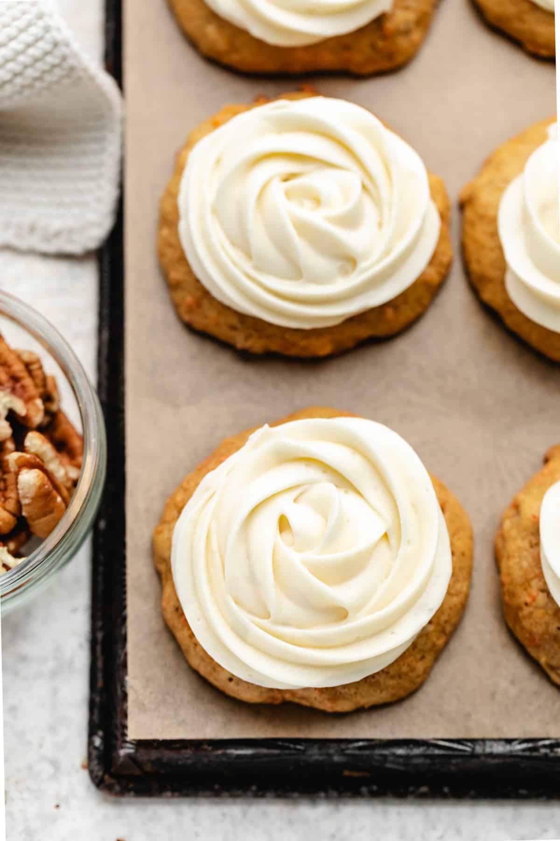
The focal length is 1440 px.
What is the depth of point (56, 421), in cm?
36.7
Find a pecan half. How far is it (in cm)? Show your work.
Location: (37, 492)
Opposite edges: (19, 452), (53, 528)
Apparent span = sqrt((53 - 19)^2 + (528 - 452)^2) = 83 px
True span: about 2.0 cm
Distance = focal length * true span / apparent span = 1440 * 2.0 / 83 = 34.7 cm
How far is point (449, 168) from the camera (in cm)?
38.9
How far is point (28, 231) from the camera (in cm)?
39.5
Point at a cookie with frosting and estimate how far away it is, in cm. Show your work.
Location: (315, 564)
Opposite edges: (156, 559), (468, 567)
Apparent span = sqrt((468 - 156)^2 + (567 - 559)^2) = 312 px
True span: about 7.5 cm
Distance = focal length * true span / apparent span = 1440 * 7.5 / 312 = 34.6 cm
